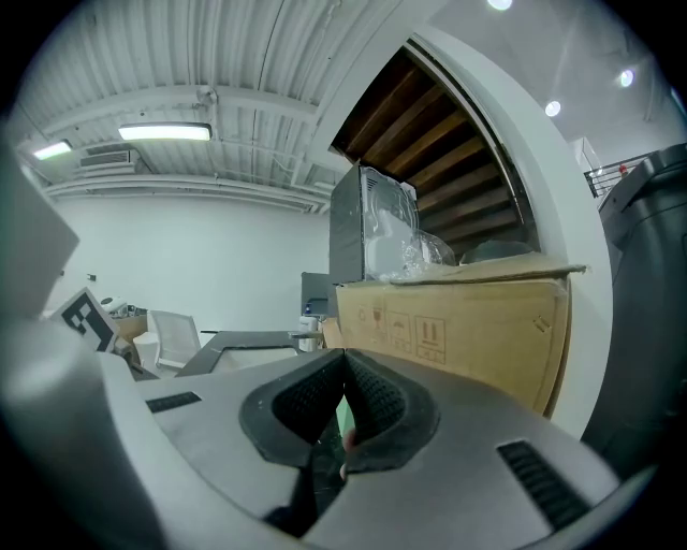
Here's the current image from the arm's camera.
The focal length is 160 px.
Prompt: distance from the cardboard box at (463, 322) to the spot at pixel (323, 345)?
Response: Around 47 centimeters

Prompt: Looking at this photo, what's the depth of the cardboard box at (463, 322)?
Response: Around 17 centimeters

Prompt: How far off is the spot at pixel (350, 271) from whoever took this picture?
Response: Around 101 centimeters

